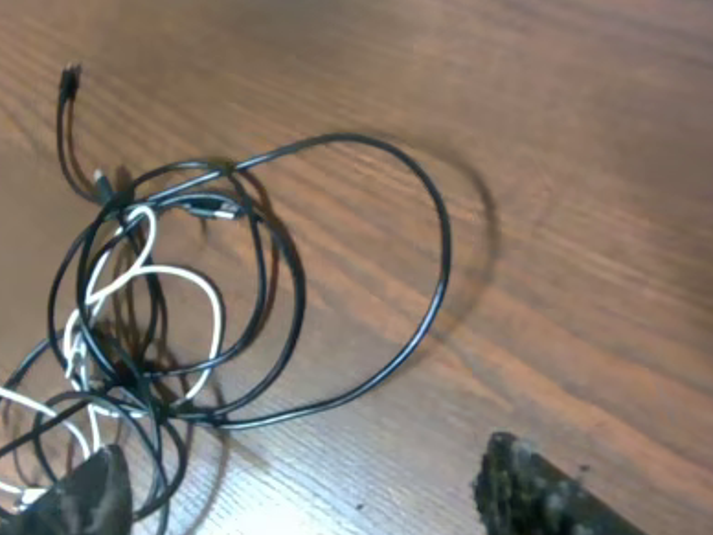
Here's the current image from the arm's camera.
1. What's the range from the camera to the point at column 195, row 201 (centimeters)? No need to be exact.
37 centimeters
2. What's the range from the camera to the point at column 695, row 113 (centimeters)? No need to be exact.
31 centimeters
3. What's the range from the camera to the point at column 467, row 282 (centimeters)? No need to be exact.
32 centimeters
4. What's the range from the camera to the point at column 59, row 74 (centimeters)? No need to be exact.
44 centimeters
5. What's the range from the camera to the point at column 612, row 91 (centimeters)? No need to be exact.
33 centimeters
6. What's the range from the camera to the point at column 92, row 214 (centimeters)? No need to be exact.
40 centimeters
